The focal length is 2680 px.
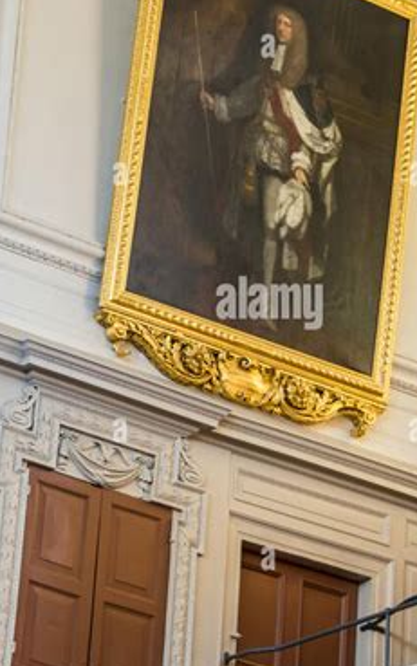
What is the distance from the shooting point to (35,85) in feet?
54.1

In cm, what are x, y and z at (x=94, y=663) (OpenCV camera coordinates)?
(-66, 192, 1562)

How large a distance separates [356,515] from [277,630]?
38.9 inches

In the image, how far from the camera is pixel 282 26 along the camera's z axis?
1732 cm

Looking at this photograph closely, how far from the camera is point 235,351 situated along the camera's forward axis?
16.6 metres

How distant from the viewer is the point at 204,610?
53.1ft

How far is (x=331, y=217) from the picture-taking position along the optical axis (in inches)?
681

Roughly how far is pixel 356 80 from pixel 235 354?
218 cm

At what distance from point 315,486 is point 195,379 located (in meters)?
1.15

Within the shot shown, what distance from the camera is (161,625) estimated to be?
629 inches

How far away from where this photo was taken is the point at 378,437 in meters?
17.3

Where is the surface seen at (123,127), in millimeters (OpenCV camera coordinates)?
(-523, -1268, 16540)

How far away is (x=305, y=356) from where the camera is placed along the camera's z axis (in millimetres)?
16927

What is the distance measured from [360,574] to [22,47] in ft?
12.9

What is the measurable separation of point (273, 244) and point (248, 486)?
5.15 feet

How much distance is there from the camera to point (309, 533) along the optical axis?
16811 millimetres

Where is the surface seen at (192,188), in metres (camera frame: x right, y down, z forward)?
(-0.10, -0.90, 16.75)

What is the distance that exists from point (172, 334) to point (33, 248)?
3.33 feet
